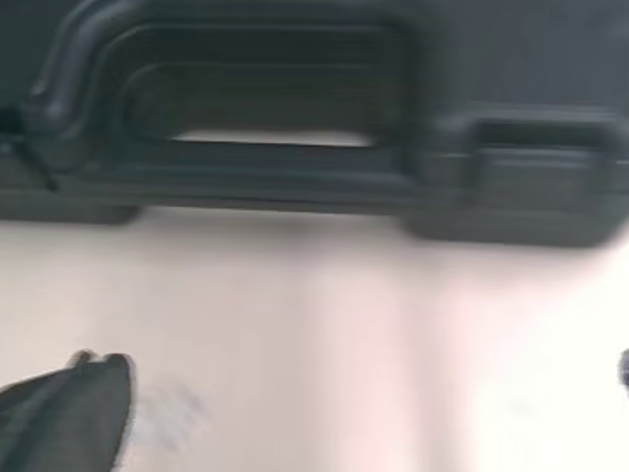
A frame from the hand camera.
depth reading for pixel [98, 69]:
0.198 m
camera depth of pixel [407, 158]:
0.186 m
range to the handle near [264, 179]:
0.195 m
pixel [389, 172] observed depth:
0.190 m
